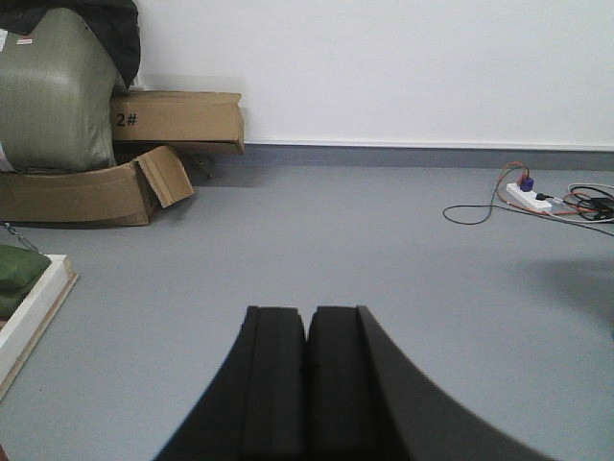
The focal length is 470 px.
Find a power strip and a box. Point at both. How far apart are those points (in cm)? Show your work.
Power strip: pixel (528, 199), depth ≈ 200.8 cm
Box: pixel (197, 122), depth ≈ 189.7 cm
Difference across the image ≈ 140.1 cm
Depth difference = 200.8 − 189.7 = 11.1 cm
Straight-line distance = √(difference across the image² + depth difference²) = √(140.1² + 11.1²) = 140.5 cm
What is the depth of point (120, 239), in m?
1.753
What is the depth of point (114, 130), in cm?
189.0
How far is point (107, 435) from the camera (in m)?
1.081
